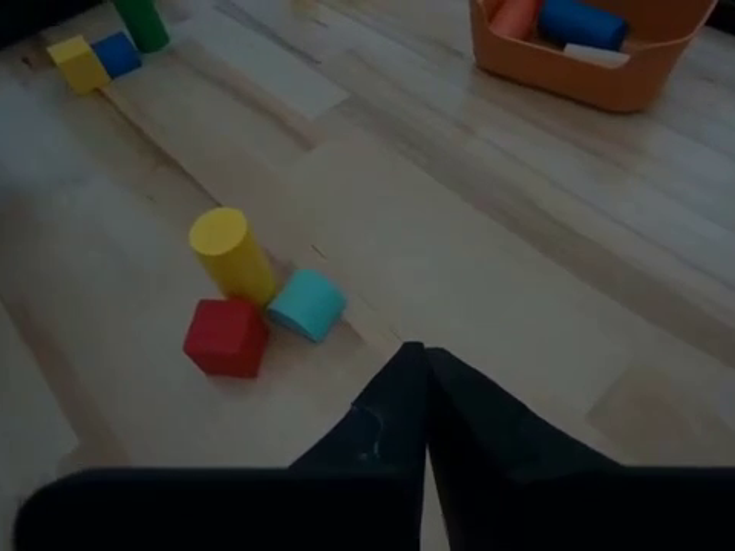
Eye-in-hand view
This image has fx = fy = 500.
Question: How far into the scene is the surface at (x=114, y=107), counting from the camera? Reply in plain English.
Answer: The distance between the lens and the surface at (x=114, y=107) is 41cm.

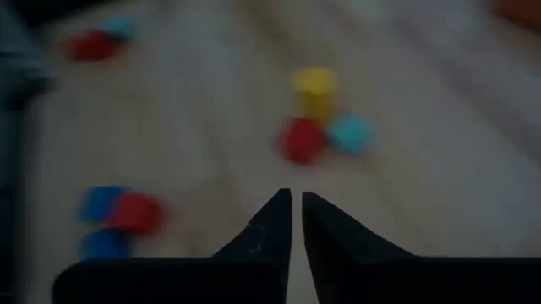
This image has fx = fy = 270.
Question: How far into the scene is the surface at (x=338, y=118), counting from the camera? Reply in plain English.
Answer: The distance between the lens and the surface at (x=338, y=118) is 28cm.

